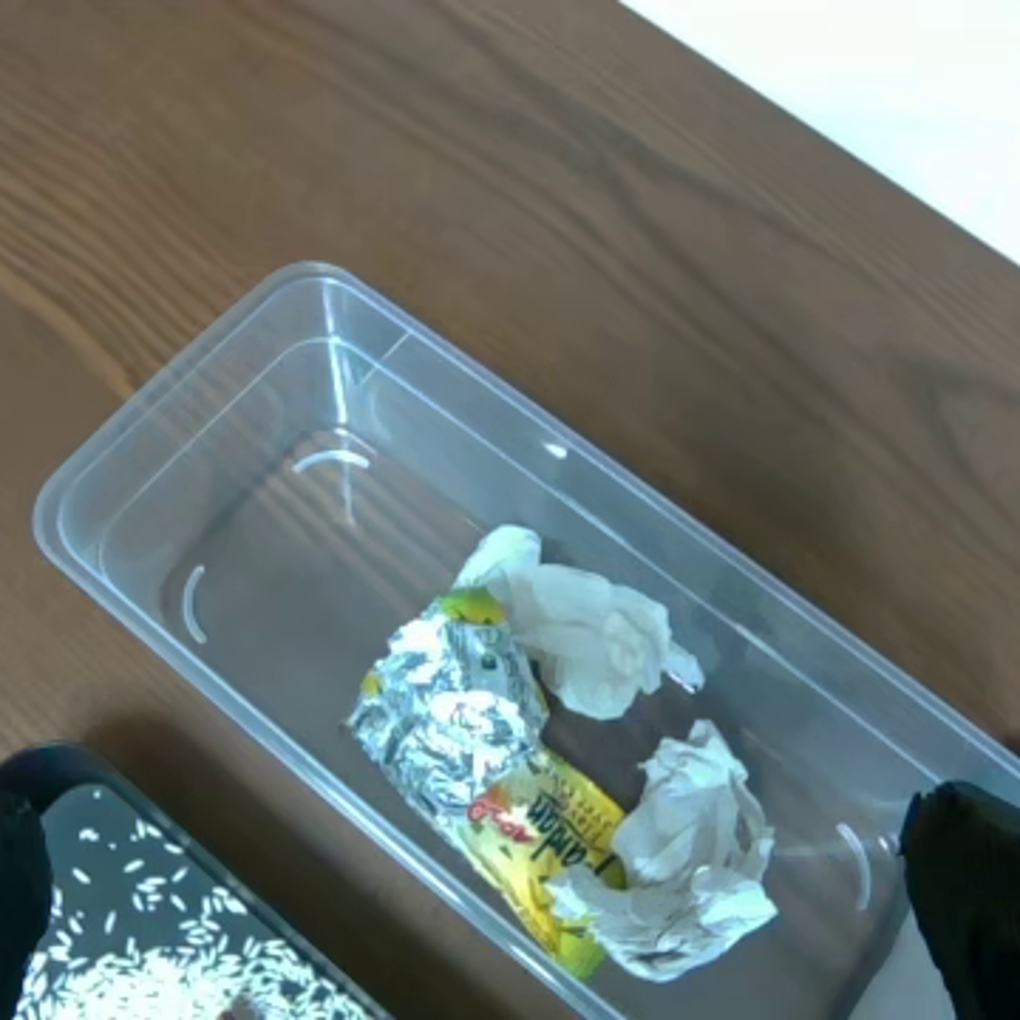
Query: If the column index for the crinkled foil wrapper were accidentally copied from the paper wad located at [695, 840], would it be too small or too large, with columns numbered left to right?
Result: too large
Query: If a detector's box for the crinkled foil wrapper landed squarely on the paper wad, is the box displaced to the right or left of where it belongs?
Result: right
